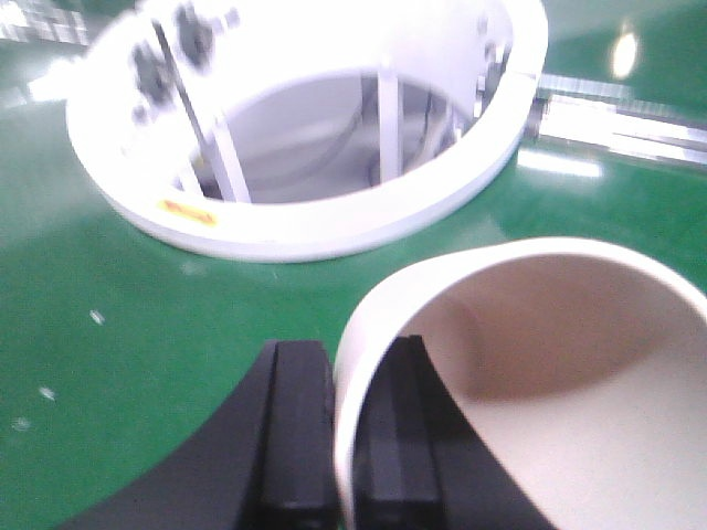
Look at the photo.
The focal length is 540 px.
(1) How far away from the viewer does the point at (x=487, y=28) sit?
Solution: ~76 cm.
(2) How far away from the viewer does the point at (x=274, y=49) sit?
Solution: ~96 cm.
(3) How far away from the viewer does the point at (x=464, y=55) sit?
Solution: ~83 cm.
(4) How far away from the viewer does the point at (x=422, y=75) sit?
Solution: ~95 cm.
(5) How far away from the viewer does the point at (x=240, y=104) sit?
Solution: ~99 cm.
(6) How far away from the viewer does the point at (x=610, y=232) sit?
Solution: ~53 cm.
